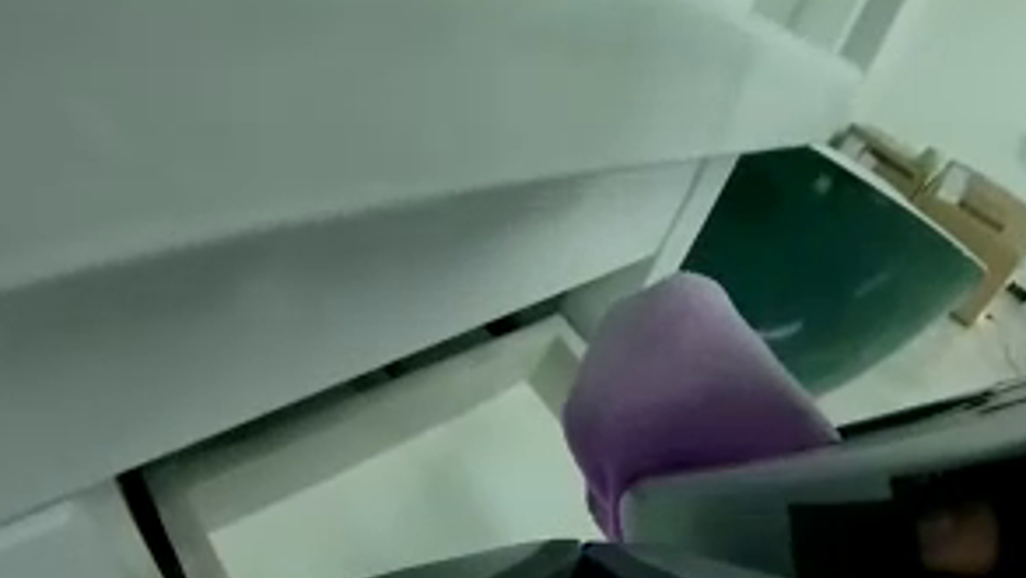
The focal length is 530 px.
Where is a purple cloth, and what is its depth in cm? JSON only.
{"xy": [681, 387], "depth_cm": 14.7}
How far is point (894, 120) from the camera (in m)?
3.406
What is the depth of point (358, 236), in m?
0.130
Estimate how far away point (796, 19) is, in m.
1.831
